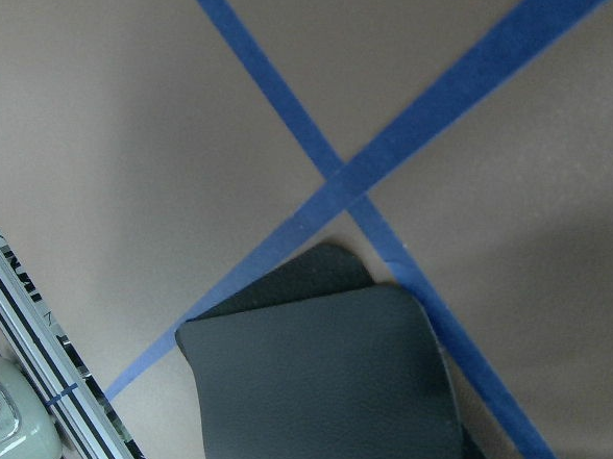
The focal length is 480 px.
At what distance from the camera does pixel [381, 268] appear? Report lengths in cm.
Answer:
14.8 cm
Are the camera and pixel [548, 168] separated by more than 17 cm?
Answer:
no
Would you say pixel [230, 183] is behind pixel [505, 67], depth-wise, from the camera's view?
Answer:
yes
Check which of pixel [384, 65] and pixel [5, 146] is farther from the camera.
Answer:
pixel [5, 146]
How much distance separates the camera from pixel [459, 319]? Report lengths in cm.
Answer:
13.6 cm
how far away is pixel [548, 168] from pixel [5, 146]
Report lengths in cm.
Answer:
37.1 cm
